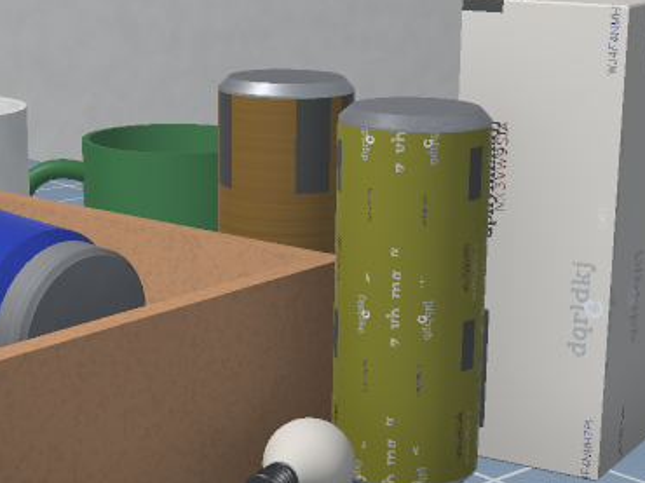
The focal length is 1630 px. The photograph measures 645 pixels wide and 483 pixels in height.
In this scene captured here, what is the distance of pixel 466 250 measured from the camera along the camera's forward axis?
0.551 metres

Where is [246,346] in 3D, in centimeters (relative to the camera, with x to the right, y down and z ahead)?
(-2.6, 3.6, 55.5)

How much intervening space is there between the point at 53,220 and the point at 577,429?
0.236 meters

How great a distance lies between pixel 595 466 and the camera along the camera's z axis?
22.97 inches

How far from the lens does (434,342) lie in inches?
21.77

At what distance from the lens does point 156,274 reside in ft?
2.113

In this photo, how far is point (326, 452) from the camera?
539 mm

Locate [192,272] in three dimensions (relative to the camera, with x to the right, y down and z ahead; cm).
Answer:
(-5.1, 1.2, 63.2)

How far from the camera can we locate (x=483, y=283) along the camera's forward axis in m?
0.566

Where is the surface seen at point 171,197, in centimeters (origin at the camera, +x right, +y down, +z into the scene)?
(-7.1, -2.0, 76.3)

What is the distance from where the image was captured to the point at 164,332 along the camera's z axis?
0.520 meters

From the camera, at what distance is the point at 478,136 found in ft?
1.789

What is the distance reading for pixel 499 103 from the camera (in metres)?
0.576
